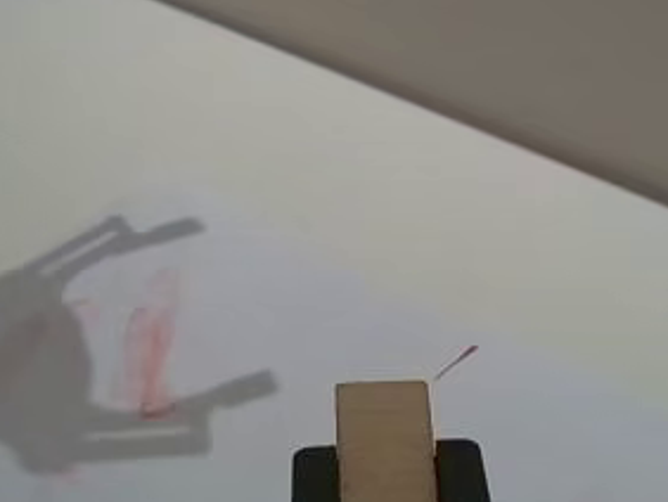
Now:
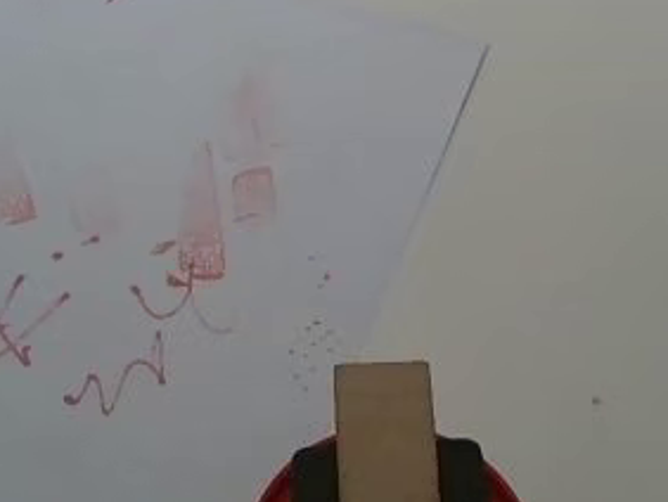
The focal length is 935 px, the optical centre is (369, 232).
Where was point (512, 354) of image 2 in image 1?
out of view
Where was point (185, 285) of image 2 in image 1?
out of view
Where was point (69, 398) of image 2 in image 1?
out of view
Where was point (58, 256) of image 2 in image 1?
out of view
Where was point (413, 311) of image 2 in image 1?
out of view
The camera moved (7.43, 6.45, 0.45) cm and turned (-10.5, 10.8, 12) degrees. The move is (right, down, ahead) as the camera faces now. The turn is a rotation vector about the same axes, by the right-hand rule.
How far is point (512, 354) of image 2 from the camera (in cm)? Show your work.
In image 1: out of view, so can't triangulate
Depth by eye ≈ 24.8 cm
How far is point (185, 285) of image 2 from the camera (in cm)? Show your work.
In image 1: out of view, so can't triangulate
Depth by eye ≈ 25.7 cm
